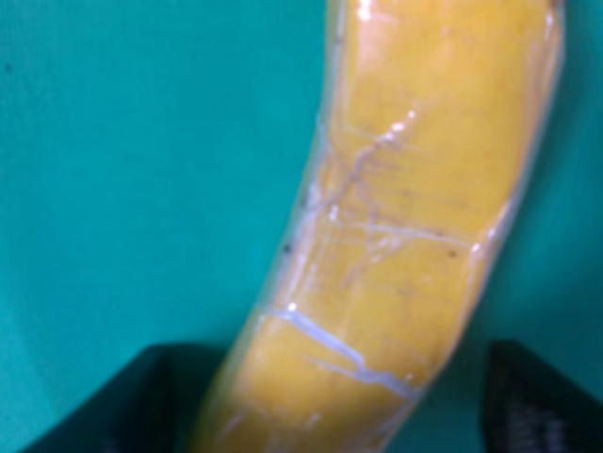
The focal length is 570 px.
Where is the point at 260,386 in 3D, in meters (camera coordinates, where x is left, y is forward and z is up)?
(0.008, 0.113, -0.031)

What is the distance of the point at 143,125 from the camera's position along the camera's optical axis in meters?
0.11

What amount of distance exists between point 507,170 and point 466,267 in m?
0.02

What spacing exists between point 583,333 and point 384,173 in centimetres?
6.3

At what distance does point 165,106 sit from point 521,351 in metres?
0.08

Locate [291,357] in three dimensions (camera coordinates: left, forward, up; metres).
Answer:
(0.002, 0.112, -0.025)

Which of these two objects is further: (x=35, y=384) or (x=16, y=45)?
(x=35, y=384)

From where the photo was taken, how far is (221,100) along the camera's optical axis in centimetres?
11.1

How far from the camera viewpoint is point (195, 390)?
0.426 feet

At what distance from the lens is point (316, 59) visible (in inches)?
4.32

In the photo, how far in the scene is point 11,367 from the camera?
5.00 inches

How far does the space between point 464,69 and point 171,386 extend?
86 millimetres

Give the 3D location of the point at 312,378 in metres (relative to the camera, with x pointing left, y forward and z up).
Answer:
(-0.002, 0.111, -0.029)

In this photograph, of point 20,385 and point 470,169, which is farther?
point 20,385

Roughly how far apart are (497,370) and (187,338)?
65mm

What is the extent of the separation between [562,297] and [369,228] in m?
0.05

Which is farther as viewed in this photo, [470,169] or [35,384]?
[35,384]

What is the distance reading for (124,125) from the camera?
0.366ft

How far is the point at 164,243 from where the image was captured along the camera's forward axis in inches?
4.70

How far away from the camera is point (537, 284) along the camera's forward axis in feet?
0.41

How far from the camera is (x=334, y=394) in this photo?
0.11m
